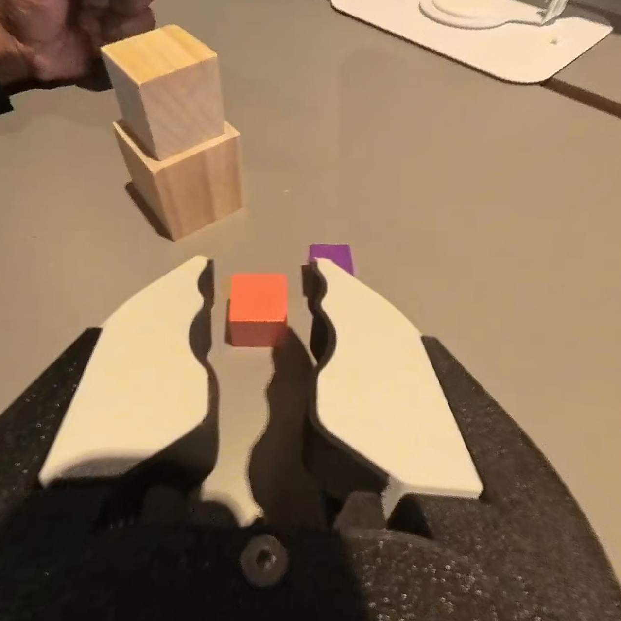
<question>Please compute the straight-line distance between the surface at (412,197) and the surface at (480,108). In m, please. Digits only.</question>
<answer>0.120</answer>
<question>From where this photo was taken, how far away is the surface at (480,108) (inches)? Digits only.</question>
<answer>12.1</answer>
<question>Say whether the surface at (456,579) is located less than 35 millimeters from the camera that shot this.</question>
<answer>No.</answer>
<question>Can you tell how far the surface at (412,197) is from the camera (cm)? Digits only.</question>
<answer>25.1</answer>
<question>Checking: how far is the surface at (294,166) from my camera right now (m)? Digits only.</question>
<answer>0.258</answer>
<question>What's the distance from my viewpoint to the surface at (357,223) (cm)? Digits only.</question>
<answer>23.6</answer>
